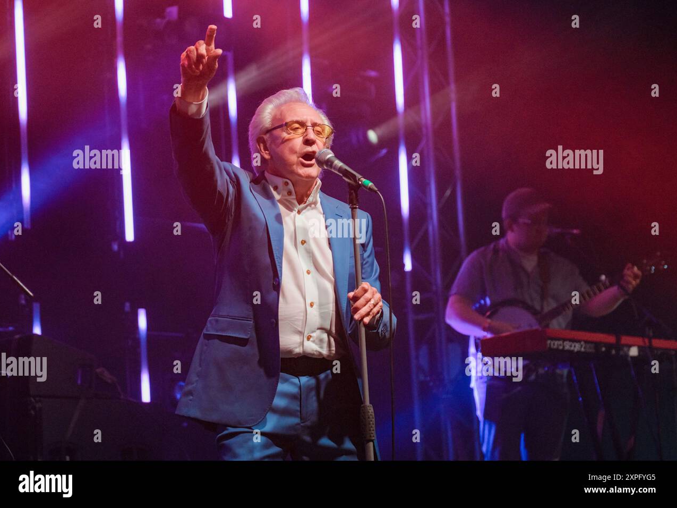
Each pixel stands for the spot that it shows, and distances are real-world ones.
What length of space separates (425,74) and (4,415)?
9.73 ft

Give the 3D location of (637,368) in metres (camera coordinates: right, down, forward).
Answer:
(1.61, 0.62, 4.06)

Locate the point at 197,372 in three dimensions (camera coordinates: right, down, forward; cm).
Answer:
(-48, 41, 257)

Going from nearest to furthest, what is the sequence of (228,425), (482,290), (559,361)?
(228,425)
(559,361)
(482,290)

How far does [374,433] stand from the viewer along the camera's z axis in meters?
2.50

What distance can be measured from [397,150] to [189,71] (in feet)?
7.41

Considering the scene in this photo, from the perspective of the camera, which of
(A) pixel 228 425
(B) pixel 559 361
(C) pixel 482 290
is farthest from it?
(C) pixel 482 290

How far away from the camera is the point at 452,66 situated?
4650mm

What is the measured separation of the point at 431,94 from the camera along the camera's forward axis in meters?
4.59

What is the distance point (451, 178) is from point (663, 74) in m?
1.46

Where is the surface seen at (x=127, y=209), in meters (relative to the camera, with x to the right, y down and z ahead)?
(-1.18, -0.25, 4.20)

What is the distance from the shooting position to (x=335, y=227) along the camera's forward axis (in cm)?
288

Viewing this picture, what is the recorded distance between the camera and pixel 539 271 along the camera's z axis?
4.41 m

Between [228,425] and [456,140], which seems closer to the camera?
[228,425]

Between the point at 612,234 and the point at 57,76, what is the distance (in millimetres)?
3406

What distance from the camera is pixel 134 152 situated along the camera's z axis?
4232 mm

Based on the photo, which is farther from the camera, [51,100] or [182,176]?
[51,100]

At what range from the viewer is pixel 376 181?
4711 millimetres

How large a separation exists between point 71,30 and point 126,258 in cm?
129

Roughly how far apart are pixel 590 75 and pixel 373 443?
314 cm

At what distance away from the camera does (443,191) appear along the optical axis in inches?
184

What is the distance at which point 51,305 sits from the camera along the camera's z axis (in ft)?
13.4

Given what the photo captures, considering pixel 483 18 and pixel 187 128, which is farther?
pixel 483 18
